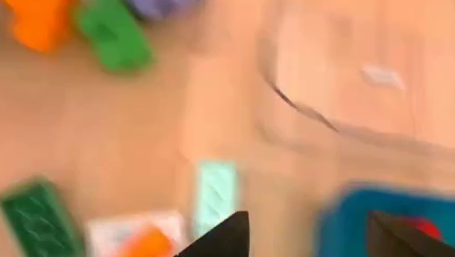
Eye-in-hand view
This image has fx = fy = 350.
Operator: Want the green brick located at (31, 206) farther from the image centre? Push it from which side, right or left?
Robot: right
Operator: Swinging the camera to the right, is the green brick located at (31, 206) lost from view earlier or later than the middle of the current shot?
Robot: earlier
